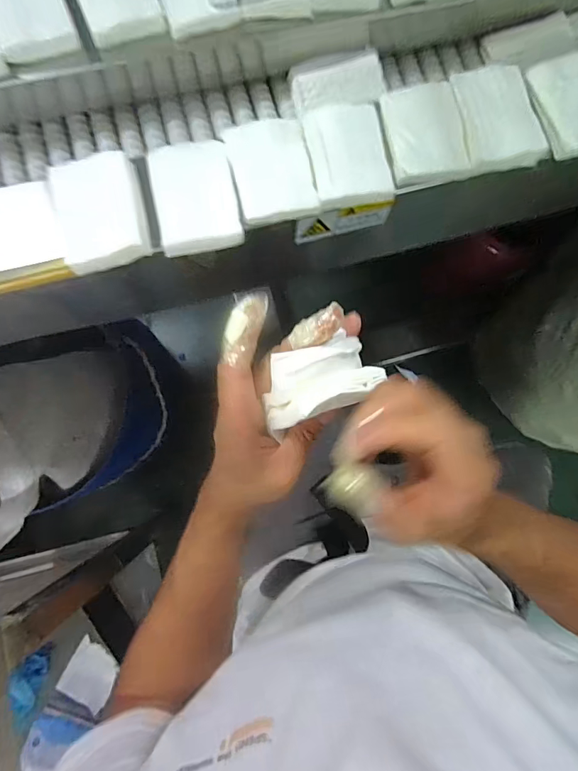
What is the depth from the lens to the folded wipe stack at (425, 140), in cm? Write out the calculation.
Edges: (412, 86), (434, 185)
Real size across the view ≈ 10.0 cm
Size in the image = √((434 − 412)² + (185 − 86)²) = 101 px
Focal length ≈ 410 px
Distance from the camera = focal length × real size ÷ size in the image = 410 × 10.0 ÷ 101 = 40.6 cm
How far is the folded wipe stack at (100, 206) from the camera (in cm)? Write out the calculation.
Edges: (90, 156), (115, 267)
Real size across the view ≈ 10.2 cm
Size in the image = √((115 − 90)² + (267 − 156)²) = 114 px
Distance from the camera = focal length × real size ÷ size in the image = 410 × 10.2 ÷ 114 = 36.7 cm
